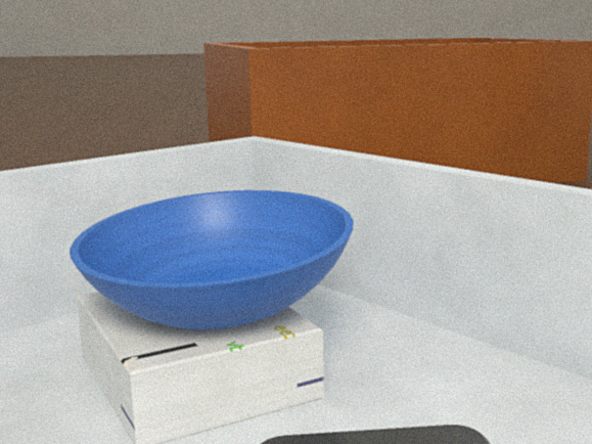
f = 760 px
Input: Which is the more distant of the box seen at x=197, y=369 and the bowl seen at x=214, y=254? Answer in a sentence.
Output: The bowl is farther.
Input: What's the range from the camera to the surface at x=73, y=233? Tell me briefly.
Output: Maybe 36.6 centimetres.
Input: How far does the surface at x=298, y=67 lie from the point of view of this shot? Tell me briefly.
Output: Roughly 56.6 centimetres.
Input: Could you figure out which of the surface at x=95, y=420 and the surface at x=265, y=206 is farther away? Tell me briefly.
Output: The surface at x=265, y=206, I'd say.
